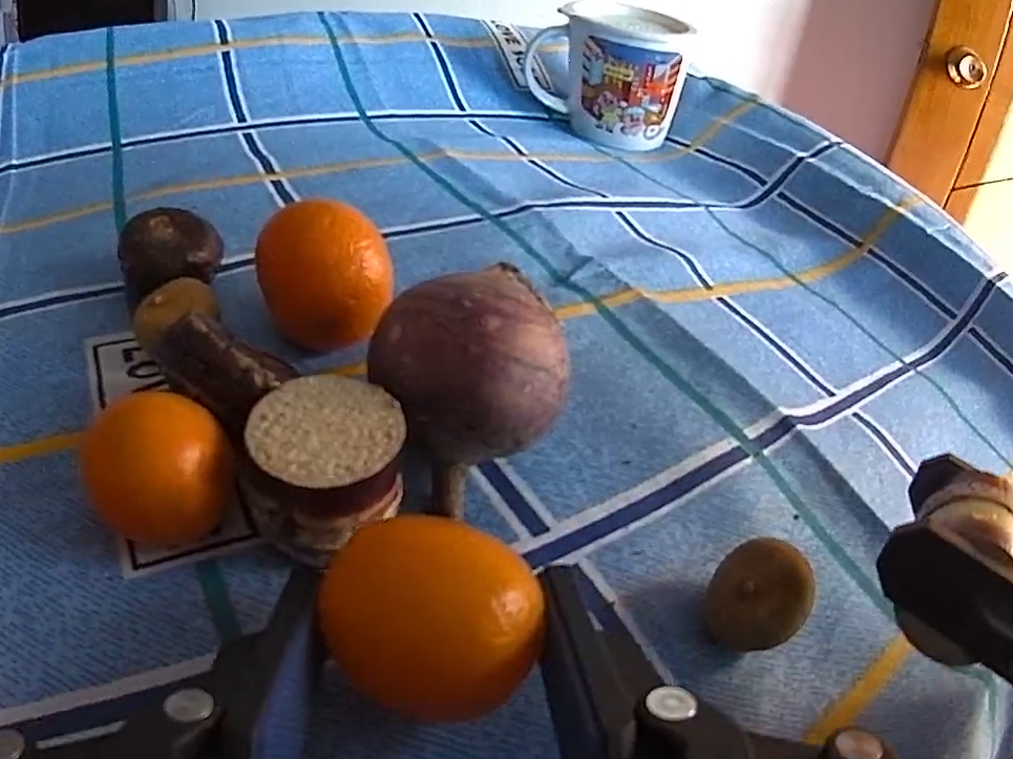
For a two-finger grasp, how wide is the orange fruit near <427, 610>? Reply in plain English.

The width across the orange fruit near <427, 610> works out to 3.8 cm.

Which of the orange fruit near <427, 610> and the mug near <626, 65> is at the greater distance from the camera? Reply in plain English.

Measured from the camera, the farther of the orange fruit near <427, 610> and the mug near <626, 65> is the mug.

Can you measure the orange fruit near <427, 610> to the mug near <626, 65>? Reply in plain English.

The distance from the orange fruit near <427, 610> to the mug near <626, 65> is 40.3 cm.

